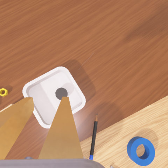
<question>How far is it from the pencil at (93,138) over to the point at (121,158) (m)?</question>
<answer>0.082</answer>
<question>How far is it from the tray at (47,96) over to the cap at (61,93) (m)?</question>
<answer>0.035</answer>
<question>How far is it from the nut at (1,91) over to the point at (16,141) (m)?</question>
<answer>0.115</answer>
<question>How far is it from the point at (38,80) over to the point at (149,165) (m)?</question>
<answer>0.325</answer>
